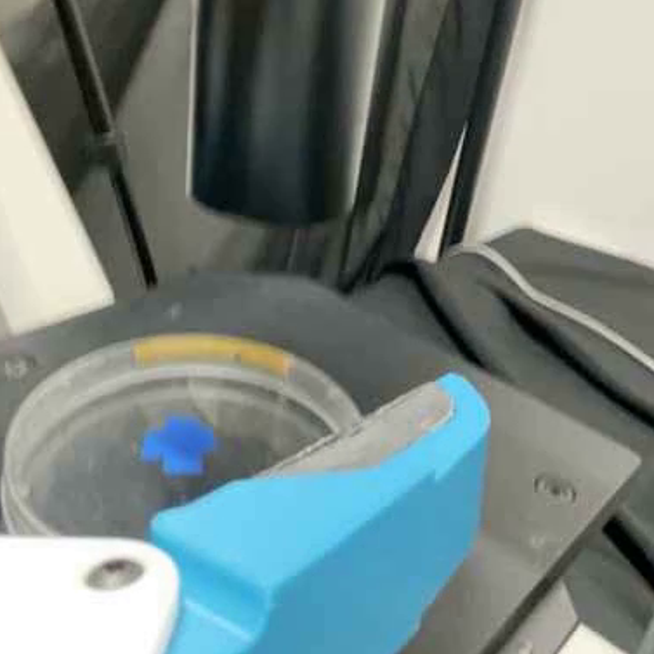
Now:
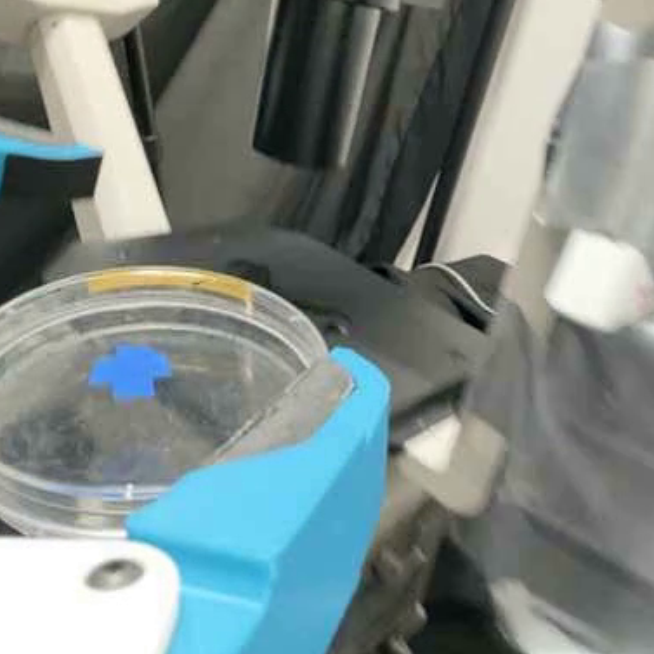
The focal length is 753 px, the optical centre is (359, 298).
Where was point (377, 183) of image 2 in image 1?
[393, 150]
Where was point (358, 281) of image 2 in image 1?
[391, 356]
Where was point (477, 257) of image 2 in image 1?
[517, 231]
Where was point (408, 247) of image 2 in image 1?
[434, 221]
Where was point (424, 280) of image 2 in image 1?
[457, 269]
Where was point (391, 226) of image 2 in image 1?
[413, 199]
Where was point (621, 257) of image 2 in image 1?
out of view
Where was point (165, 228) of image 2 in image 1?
[105, 297]
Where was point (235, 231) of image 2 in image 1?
[203, 289]
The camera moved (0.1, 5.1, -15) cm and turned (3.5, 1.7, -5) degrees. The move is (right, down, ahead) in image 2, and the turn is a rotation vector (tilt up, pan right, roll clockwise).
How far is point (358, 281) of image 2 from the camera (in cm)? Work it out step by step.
In image 1: (391, 356)
Lens distortion: small
Corrected for the turn = (391, 356) rotated by (-3.5, -1.7, 5) degrees = (362, 404)
Parallax in y = 404 - 281 = 123 px
Pixels from centre = 404 - 298 = 106 px
Depth = (focal length * move down - pixels from centre * move ahead) / parallax = (753 * 5.1 - 106 * (-15)) / 123 = (3840.3 - (-1590)) / 123 = 5430.3 / 123 = 44.1 cm
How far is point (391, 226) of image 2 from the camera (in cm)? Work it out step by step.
In image 1: (413, 199)
Lens distortion: small
Corrected for the turn = (413, 199) rotated by (-3.5, -1.7, 5) degrees = (397, 250)
Parallax in y = 250 - 226 = 24 px
Pixels from centre = 250 - 298 = -48 px
Depth = (focal length * move down - pixels from centre * move ahead) / parallax = (753 * 5.1 - (-48) * (-15)) / 24 = (3840.3 - 720) / 24 = 3120.3 / 24 = 130.0 cm
